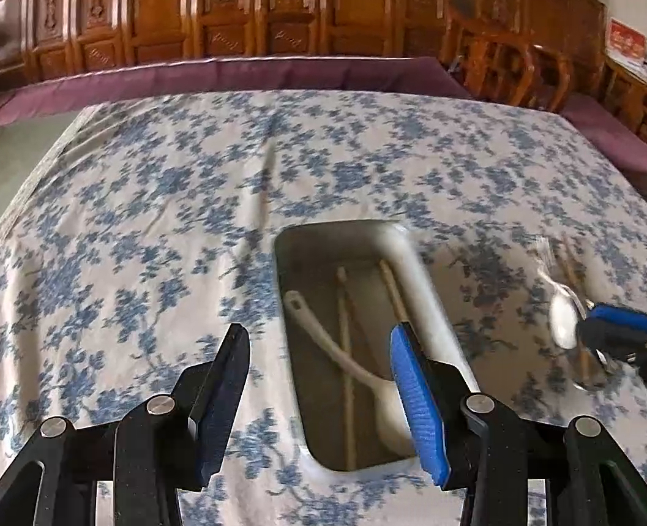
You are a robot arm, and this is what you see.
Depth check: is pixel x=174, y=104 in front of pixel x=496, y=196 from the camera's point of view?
No

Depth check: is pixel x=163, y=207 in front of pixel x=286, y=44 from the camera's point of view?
Yes

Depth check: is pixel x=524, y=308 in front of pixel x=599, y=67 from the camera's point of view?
Yes

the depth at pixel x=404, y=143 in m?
0.546 meters

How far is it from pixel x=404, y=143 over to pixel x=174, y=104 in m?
0.410 meters

